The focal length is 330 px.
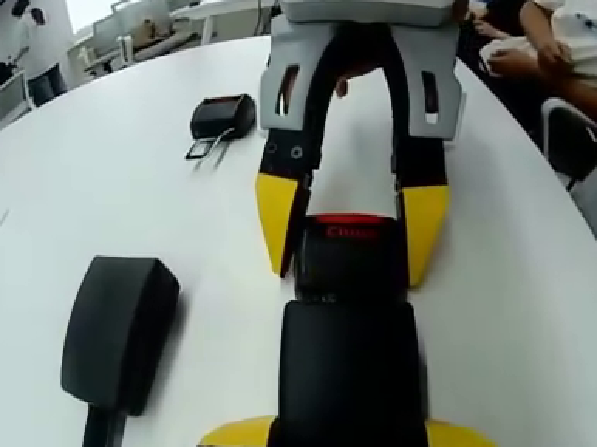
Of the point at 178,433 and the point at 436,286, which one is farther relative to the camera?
the point at 436,286

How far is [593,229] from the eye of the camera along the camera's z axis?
0.182 meters

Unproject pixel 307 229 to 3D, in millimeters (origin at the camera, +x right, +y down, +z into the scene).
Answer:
(4, 3, 149)

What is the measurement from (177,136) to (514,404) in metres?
0.315

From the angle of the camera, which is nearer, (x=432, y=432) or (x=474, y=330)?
(x=432, y=432)

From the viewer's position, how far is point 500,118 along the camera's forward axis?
0.886 feet

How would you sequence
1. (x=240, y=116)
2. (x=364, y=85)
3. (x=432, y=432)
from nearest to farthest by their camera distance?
(x=432, y=432) → (x=240, y=116) → (x=364, y=85)

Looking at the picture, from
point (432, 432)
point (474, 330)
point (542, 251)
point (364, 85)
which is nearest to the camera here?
point (432, 432)

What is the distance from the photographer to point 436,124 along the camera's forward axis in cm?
13.7

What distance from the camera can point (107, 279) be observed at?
137 millimetres

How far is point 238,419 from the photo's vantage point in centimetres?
11.3

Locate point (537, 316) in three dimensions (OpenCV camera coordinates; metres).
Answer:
(0.119, 0.043, 0.127)

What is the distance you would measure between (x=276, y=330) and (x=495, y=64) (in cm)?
97.6

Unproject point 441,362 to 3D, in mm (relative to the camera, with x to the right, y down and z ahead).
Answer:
(60, 58, 120)

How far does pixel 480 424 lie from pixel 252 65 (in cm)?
45.6

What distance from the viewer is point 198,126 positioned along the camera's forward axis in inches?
10.40

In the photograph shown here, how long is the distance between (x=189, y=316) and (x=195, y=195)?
3.63 inches

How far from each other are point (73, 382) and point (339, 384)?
11.9 cm

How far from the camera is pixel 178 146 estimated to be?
27.0 cm

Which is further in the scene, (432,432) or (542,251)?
(542,251)

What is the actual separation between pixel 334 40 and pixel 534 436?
20.7 cm

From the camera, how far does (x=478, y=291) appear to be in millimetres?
142

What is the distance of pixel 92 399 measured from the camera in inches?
4.19
